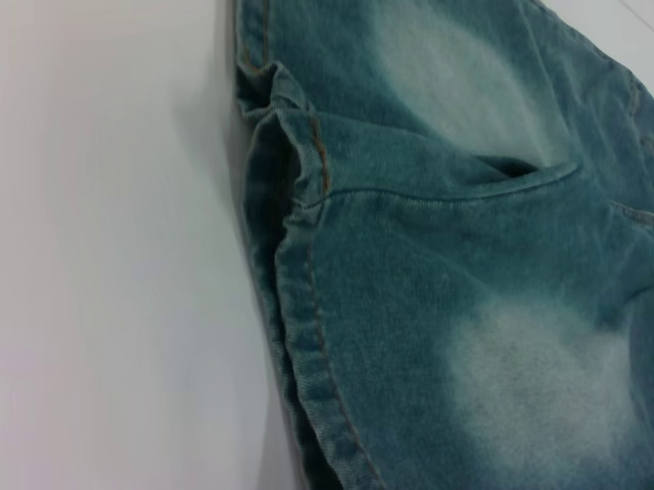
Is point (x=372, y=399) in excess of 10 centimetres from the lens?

Yes

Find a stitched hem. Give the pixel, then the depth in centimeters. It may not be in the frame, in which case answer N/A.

(x=308, y=338), 21.3 centimetres

